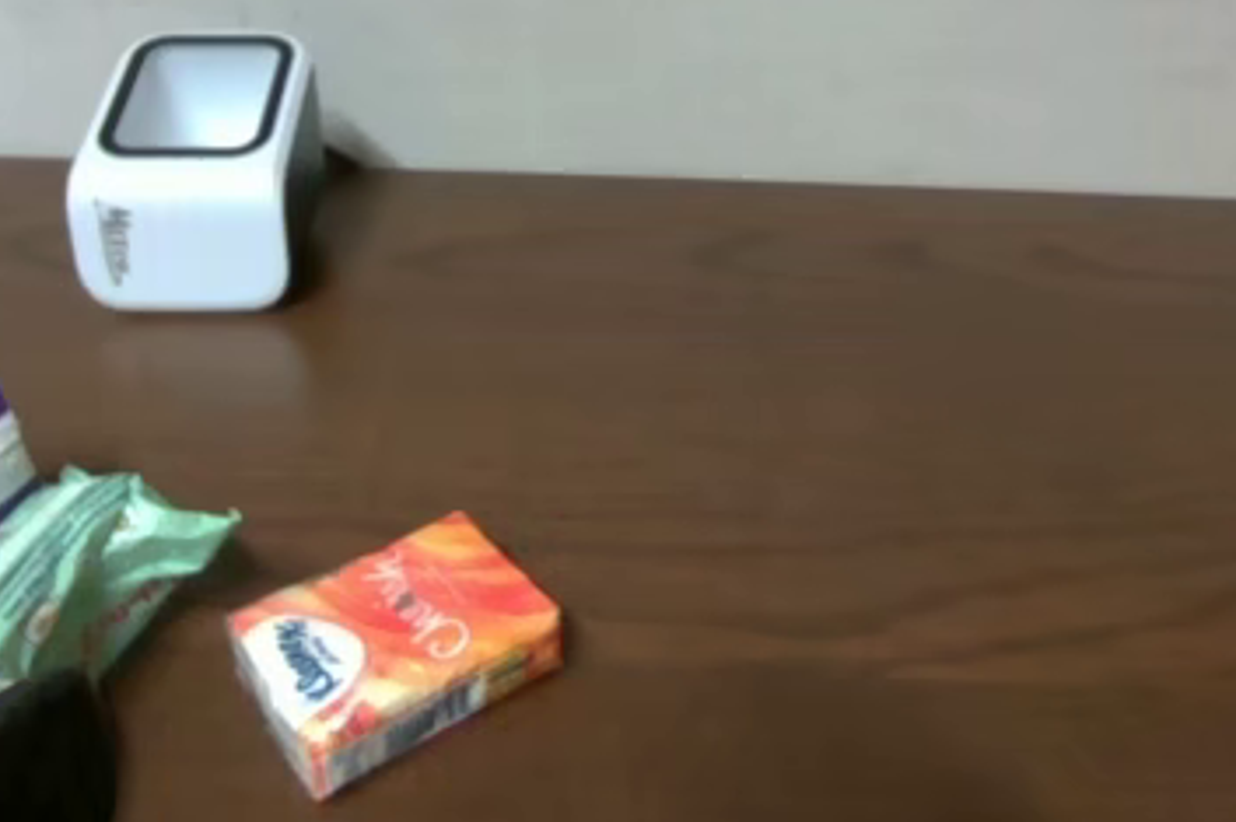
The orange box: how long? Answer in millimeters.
73 mm
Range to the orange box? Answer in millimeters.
285 mm
